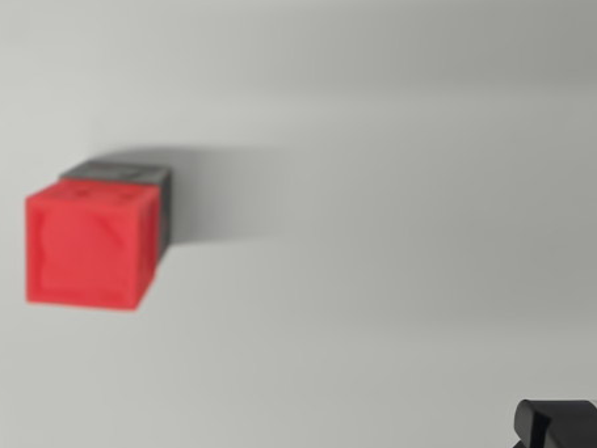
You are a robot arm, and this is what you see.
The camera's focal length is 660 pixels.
Input: distance from camera to the grey cube located at [133, 180] in centimeters? Answer in JSON.
Output: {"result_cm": 37.2}
Input: Check whether the distance from the camera to the white table located at [424, 290] is below 22 cm. Answer in JSON.
Output: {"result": false}
Input: Please tell me the depth of the point at [197, 421] as seen from the camera. Give it in centimeters. Answer in JSON.
Output: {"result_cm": 45.7}
Input: How far apart, point to point, are the red cube located at [91, 245] and the white table located at [424, 290] in centimeters? Answer in JSON.
Output: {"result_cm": 22.0}
Input: What distance separates the red cube located at [91, 245] from the camera in centimeters? Answer in JSON.
Output: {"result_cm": 31.9}
Input: How far into the scene is the point at [394, 186], counting from the camera in centimeters? Answer in JSON.
Output: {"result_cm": 42.0}
Input: What depth would a depth sensor at the camera report for the point at [577, 194] in centimeters? Answer in JSON.
Output: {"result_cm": 42.3}
Input: what is distance between the point at [394, 186] and the grey cube located at [133, 180]
Give it in centimeters. Answer in JSON.
Output: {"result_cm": 16.1}
